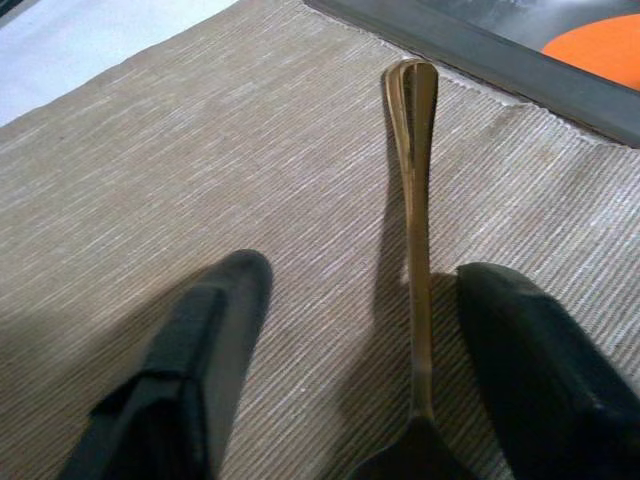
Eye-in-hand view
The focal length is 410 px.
Relative to pixel <449, 295>, pixel <47, 21> is further back by 9.1 cm.
Relative to the spoon at <412, 201>, pixel <278, 60> is further back by 4.4 cm.
Relative to pixel <225, 424>, pixel <160, 77> is further back by 9.1 cm.
Relative to pixel <81, 141>, pixel <469, 24> is further back by 2.3 cm.
From the spoon at <412, 201> to pixel <81, 141> it is 12.5 cm.
